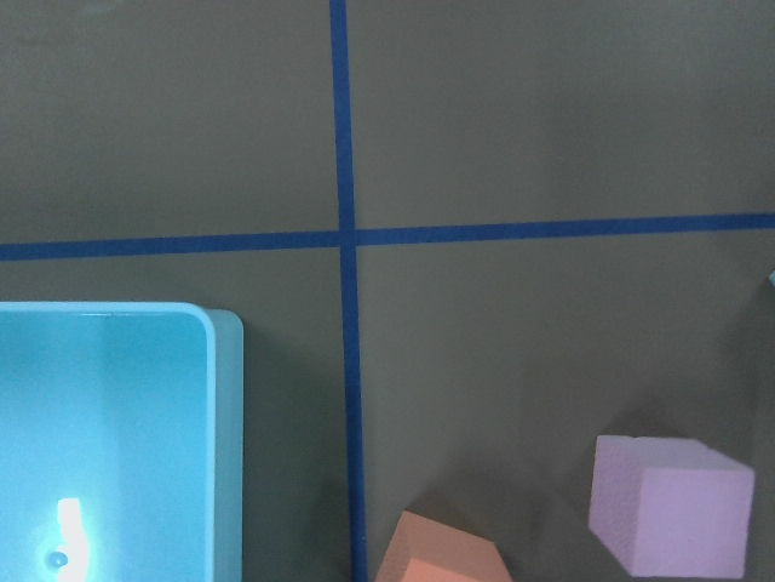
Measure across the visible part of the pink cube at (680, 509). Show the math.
True size ≈ 8.8 cm
Edge pixels: (590, 500), (748, 516)
Apparent size = √((748 − 590)² + (516 − 500)²) = 159 px
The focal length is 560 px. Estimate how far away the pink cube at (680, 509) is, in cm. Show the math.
Depth = focal length × true size / apparent size = 560 × 8.8 / 159 = 31.0 cm
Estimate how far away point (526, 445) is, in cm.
35.8
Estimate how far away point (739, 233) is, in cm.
35.9
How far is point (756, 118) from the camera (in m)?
0.357
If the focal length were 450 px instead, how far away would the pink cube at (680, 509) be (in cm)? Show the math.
Depth = focal length × true size / apparent size = 450 × 8.8 / 159 = 24.9 cm
